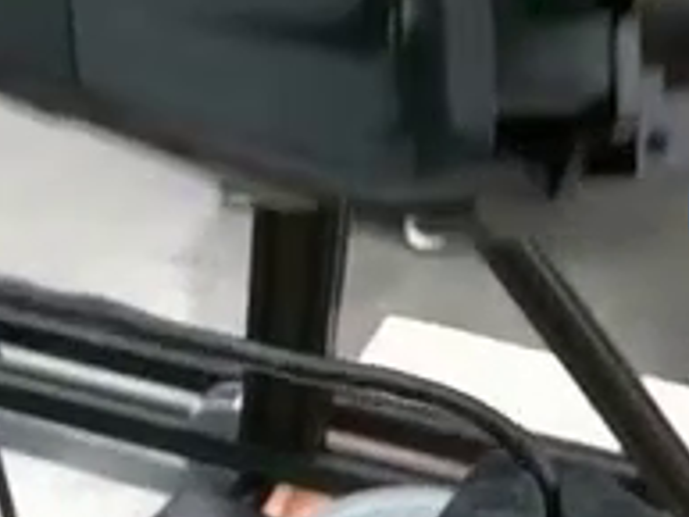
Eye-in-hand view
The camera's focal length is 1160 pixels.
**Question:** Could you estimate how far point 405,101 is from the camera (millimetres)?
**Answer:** 125 millimetres

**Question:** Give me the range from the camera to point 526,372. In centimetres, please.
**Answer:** 67.7 centimetres

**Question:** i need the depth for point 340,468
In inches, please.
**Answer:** 22.0 inches

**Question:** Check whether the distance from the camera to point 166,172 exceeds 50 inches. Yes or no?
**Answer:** yes

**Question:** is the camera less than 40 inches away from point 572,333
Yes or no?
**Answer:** yes

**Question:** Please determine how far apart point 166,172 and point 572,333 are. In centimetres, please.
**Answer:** 234.6 centimetres

